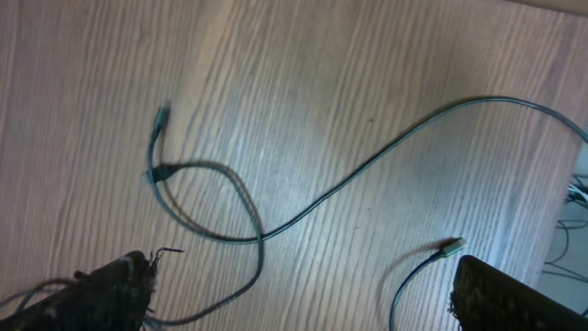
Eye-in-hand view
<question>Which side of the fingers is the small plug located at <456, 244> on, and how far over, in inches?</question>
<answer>Looks like 6.2 inches right.</answer>
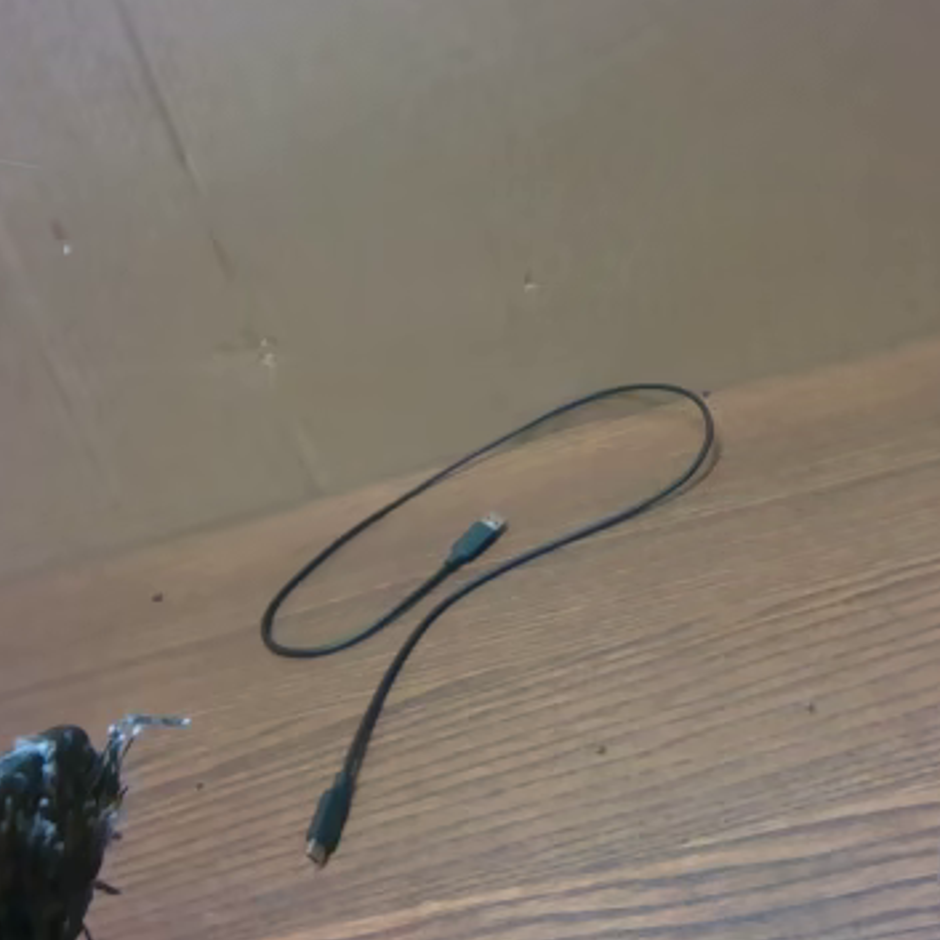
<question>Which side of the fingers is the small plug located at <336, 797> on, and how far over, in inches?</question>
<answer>Looks like 3.5 inches left.</answer>
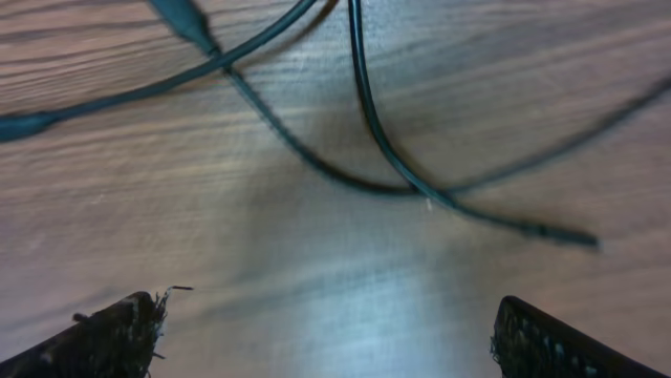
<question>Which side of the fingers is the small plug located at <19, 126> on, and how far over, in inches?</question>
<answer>Looks like 5.7 inches left.</answer>
